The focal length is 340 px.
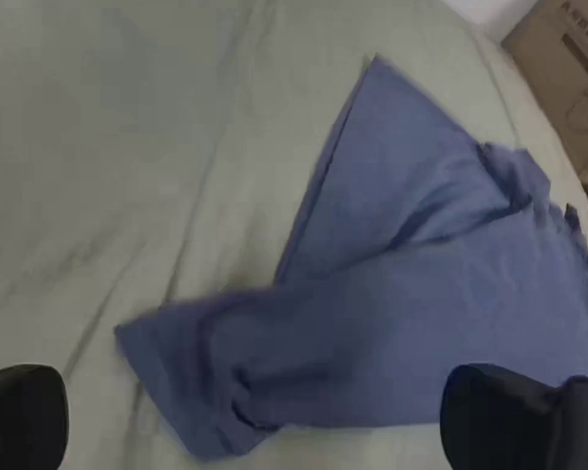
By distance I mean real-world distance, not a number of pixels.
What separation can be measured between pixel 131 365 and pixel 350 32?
0.454 m

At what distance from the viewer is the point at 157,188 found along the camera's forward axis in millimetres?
203

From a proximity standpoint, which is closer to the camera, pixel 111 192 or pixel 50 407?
pixel 50 407

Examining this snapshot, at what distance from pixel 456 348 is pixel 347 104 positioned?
0.806 ft

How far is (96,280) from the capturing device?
16.5 centimetres

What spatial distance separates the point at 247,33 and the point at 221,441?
0.350 meters

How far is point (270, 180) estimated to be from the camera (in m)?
0.244

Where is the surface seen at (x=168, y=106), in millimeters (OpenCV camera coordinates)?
(-92, -95, 230)

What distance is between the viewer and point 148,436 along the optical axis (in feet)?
0.483

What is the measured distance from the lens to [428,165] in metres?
0.338

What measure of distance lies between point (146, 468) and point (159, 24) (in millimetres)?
344

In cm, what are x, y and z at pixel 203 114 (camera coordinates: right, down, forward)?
(-6.7, -9.0, 24.2)

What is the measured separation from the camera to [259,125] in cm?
26.1

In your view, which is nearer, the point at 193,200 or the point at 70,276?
the point at 70,276

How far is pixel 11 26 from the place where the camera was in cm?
19.0

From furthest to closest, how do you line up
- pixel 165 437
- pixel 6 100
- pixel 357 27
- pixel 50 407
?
1. pixel 357 27
2. pixel 6 100
3. pixel 165 437
4. pixel 50 407

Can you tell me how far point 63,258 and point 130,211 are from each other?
4.9cm

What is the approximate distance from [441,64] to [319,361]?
1.762 feet

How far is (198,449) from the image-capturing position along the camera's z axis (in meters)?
0.154

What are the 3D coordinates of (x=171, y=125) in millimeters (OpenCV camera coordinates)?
(-86, -78, 225)

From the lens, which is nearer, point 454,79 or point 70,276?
point 70,276

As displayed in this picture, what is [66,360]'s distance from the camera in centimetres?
14.2

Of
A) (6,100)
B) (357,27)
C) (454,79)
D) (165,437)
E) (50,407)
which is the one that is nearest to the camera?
(50,407)
